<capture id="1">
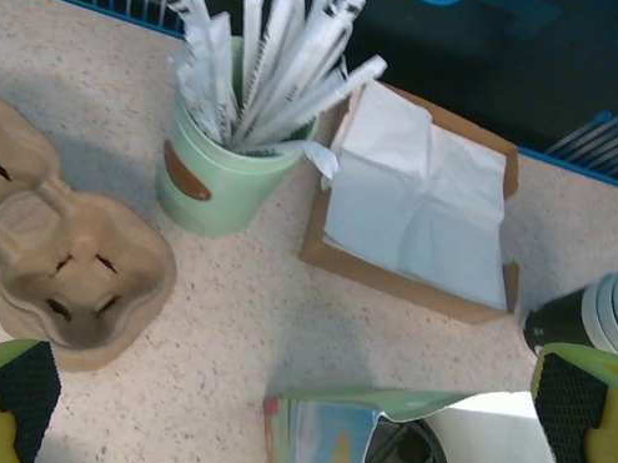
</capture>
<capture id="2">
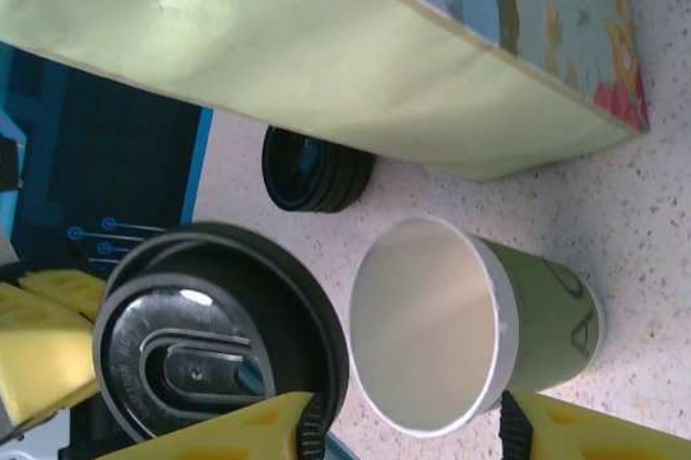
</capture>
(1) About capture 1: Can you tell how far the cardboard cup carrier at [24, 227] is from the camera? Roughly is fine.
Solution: The camera is separated from the cardboard cup carrier at [24, 227] by 32 cm.
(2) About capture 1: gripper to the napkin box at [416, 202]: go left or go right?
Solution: The napkin box at [416, 202] is positioned to the gripper's right.
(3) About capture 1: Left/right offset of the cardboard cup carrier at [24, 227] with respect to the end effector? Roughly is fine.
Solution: The sideways correction needed to align the end effector with the cardboard cup carrier at [24, 227] is 18 cm to the left.
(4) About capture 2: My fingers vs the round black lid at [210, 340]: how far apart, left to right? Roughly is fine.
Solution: Lining my fingers up with the round black lid at [210, 340] takes a sideways move of 6 cm to the left.
